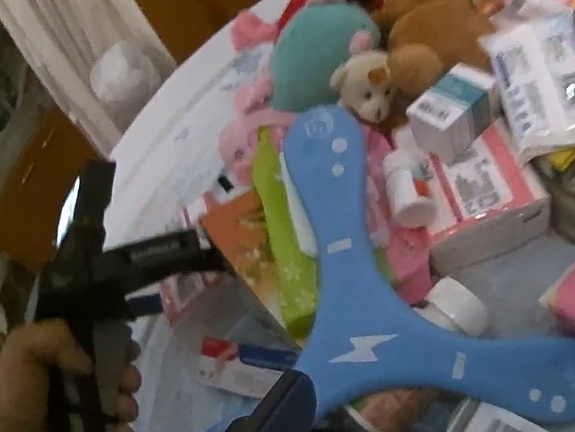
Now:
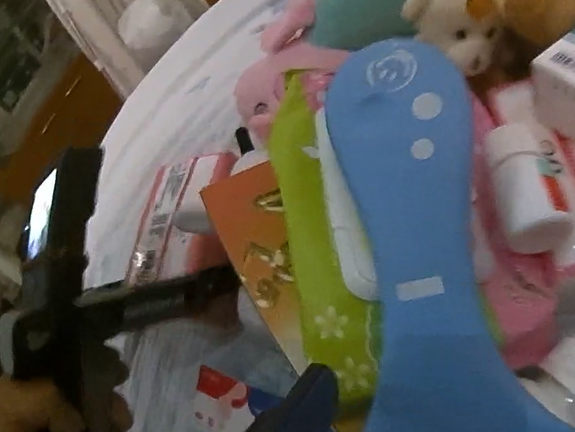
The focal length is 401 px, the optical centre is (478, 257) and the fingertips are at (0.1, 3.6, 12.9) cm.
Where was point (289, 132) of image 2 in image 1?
[265, 167]
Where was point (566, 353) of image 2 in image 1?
[438, 287]
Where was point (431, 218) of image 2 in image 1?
[344, 207]
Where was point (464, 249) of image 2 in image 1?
[362, 224]
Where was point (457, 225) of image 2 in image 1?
[358, 210]
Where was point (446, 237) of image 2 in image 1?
[352, 217]
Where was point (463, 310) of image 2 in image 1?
[363, 257]
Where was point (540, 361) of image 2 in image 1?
[425, 296]
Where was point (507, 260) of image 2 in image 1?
[398, 233]
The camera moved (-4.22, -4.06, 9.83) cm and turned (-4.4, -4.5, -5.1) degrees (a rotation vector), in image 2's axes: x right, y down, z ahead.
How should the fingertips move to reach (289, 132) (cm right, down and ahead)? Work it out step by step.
In image 1: (265, 167)
Lens distortion: too large to triangulate
Depth by eye ≈ 15.4 cm
Right of the camera ≈ -8.2 cm
Down from the camera ≈ -5.4 cm
From the fingertips = (right, down, depth) - fingertips = (-8.2, -5.4, 15.4) - (0.1, 3.6, 12.9) = (-8.3, -9.0, 2.5) cm
Would the fingertips close on that exact spot? no
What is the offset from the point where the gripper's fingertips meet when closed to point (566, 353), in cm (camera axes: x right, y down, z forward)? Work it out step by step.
In image 1: (438, 287)
Lens distortion: small
With the camera's turn undone = (438, 287) rotated by (4.4, 4.5, 5.1) degrees = (469, 254)
Parallax in y = 254 - 353 = -99 px
Pixels from centre = 254 - 257 = -3 px
Depth = (focal length · move down - pixels from centre · move ahead) / parallax = (401 · (-4.06) - (-3) · 9.83) / (-99) = (-1628.06 - (-29.49)) / (-99) = -1598.57 / (-99) = 16.1 cm
Right of the camera ≈ 3.7 cm
Down from the camera ≈ 4.0 cm
From the fingertips = (right, down, depth) - fingertips = (3.7, 4.0, 16.1) - (0.1, 3.6, 12.9) = (3.6, 0.4, 3.2) cm
Would the fingertips close on that exact spot? no
